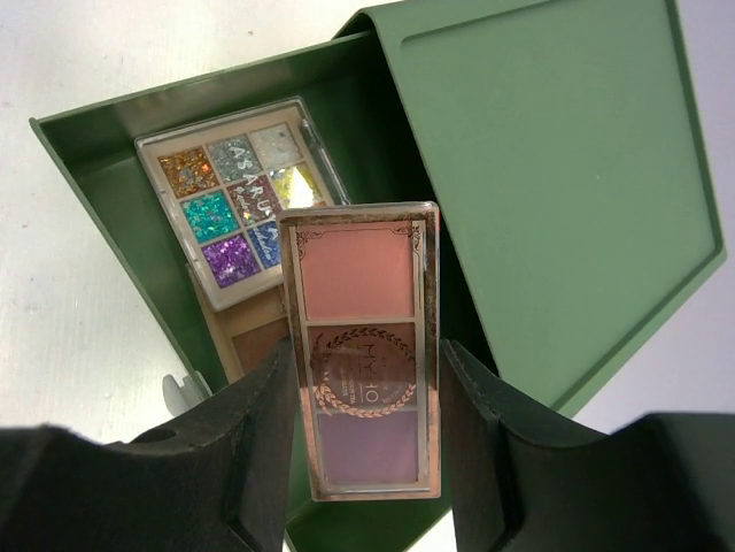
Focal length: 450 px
How far away is the multicoloured glitter palette at (225, 173) from the hand's fingertips? A rough figure will do. Spell it out. -> ninety-one millimetres
How far away is the green lid at (552, 109) from the hand's fingertips? A rough figure will do. Spell it out. -> one hundred thirty-five millimetres
How far away is the pink three-pan palette at (361, 281) from the hand's fingertips? A rough figure will do. Spell it out. -> twenty-eight millimetres
